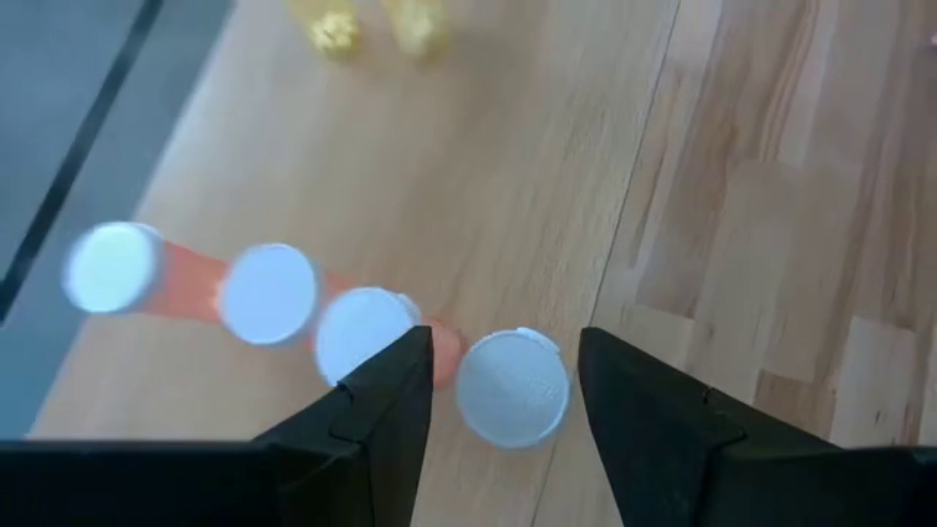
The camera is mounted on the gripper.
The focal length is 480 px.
Question: Sideways and up-down adjustment to point the claw at the white cap @ (513, 379)?
Answer: Roughly 1 mm to the left and 7 mm down.

Question: How far does the camera sit from the white cap @ (513, 379)?
Answer: Its depth is about 110 mm.

